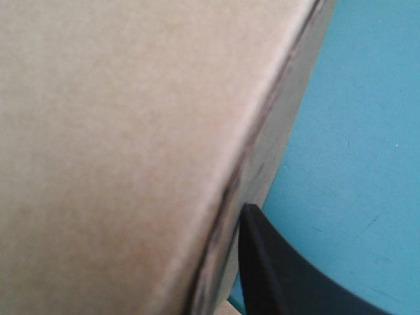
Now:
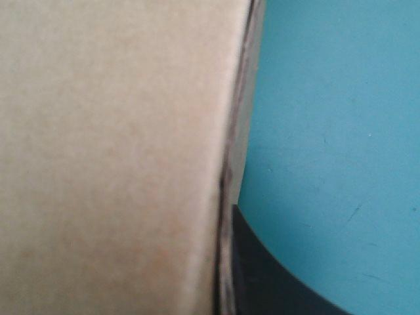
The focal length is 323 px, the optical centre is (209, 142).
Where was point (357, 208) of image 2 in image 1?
[375, 219]
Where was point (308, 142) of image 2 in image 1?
[331, 144]
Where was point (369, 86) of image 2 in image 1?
[402, 95]
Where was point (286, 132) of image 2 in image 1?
[309, 130]
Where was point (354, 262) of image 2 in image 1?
[363, 275]
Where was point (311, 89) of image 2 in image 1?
[341, 89]
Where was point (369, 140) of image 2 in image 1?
[395, 150]
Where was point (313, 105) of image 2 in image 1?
[341, 107]
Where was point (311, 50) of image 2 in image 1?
[346, 49]
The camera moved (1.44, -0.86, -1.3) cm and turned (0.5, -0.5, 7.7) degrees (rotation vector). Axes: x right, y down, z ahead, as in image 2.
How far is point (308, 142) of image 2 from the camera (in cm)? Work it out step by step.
Same point in image 1: (331, 144)
Lens distortion: small
Without the rotation = (331, 144) rotated by (-0.5, 0.5, -7.7) degrees = (334, 130)
Shift in x = 334 - 308 = 26 px
Pixels from centre = 334 - 209 = 125 px
Depth = (focal length * move right - pixels from centre * move ahead) / shift = (323 * 1.44 - 125 * (-1.3)) / 26 = (465.12 - (-162.5)) / 26 = 627.62 / 26 = 24.1 cm
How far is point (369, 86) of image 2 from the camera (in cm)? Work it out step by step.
Same point in image 1: (402, 95)
Lens distortion: small
Without the rotation = (402, 95) rotated by (-0.5, 0.5, -7.7) degrees = (398, 72)
Shift in x = 398 - 369 = 29 px
Pixels from centre = 398 - 209 = 189 px
Depth = (focal length * move right - pixels from centre * move ahead) / shift = (323 * 1.44 - 189 * (-1.3)) / 29 = (465.12 - (-245.7)) / 29 = 710.82 / 29 = 24.5 cm
